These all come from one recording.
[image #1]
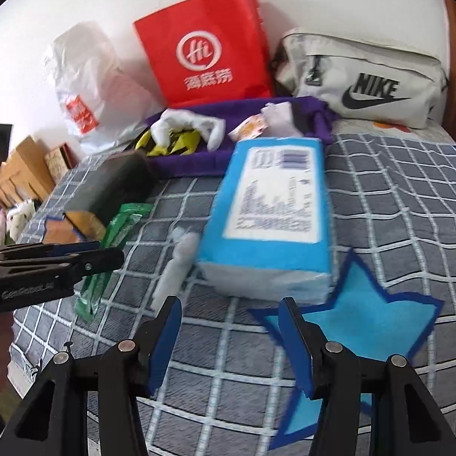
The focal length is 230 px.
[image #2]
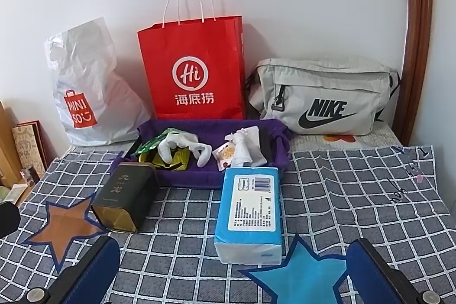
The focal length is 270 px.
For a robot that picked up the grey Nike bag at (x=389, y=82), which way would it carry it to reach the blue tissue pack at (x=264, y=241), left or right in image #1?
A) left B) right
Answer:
A) left
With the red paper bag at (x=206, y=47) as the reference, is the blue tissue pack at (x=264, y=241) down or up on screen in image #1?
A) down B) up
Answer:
A) down
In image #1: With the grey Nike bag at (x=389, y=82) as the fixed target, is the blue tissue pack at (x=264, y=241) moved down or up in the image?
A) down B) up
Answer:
B) up
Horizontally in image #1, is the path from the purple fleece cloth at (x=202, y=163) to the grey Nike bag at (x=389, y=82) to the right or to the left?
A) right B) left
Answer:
A) right
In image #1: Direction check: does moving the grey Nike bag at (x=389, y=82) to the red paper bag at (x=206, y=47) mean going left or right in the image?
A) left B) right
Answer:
A) left
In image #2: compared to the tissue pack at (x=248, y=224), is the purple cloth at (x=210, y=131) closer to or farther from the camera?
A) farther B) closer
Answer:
A) farther
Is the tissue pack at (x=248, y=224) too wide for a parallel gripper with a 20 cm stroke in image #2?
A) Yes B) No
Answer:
B) No
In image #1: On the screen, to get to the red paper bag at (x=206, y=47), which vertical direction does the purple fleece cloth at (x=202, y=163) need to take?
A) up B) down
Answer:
A) up
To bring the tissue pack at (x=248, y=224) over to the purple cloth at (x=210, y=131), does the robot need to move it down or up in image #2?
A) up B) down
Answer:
A) up
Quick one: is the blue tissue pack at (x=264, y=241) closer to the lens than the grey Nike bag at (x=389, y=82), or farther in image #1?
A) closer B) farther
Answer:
A) closer
